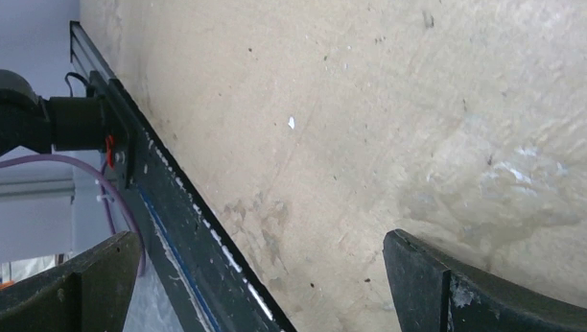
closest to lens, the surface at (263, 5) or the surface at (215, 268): The surface at (263, 5).
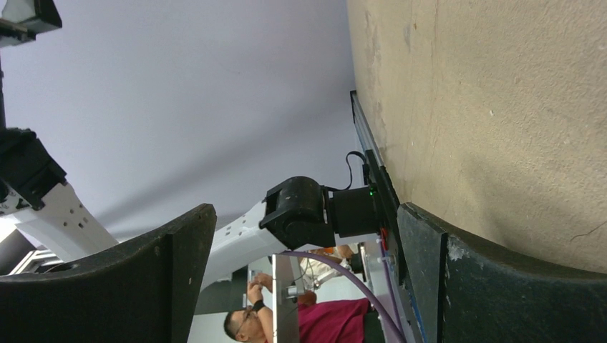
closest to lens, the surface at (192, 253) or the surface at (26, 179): The surface at (192, 253).
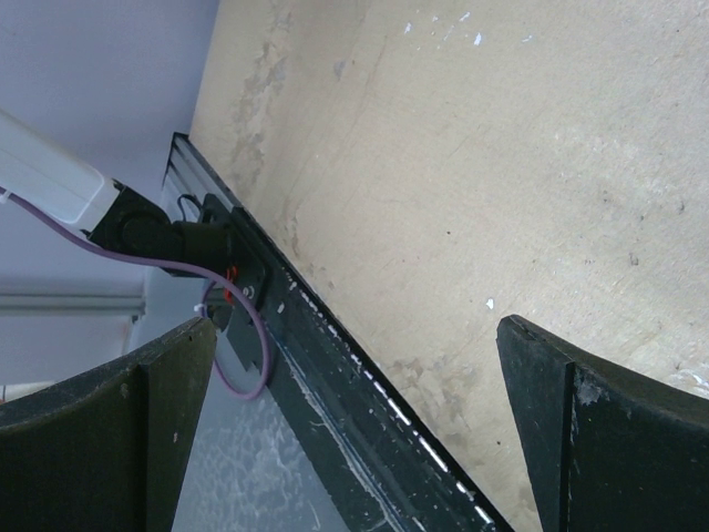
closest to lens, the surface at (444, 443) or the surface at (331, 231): The surface at (444, 443).
